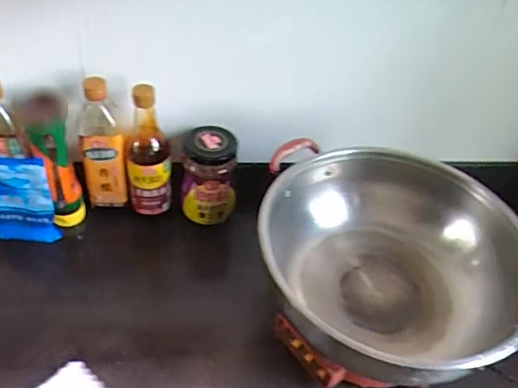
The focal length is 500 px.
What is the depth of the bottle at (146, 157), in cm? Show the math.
Opposite edges: (147, 83), (149, 215)
Real size: about 20.3 cm
Size in the image = sqrt((149 - 147)^2 + (215 - 83)^2) = 132 px
Distance from the camera = focal length * real size / size in the image = 500 * 20.3 / 132 = 76.9 cm
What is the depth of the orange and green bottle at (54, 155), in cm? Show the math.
Opposite edges: (36, 92), (80, 223)
Real size: about 20.6 cm
Size in the image = sqrt((80 - 36)^2 + (223 - 92)^2) = 138 px
Distance from the camera = focal length * real size / size in the image = 500 * 20.6 / 138 = 74.6 cm
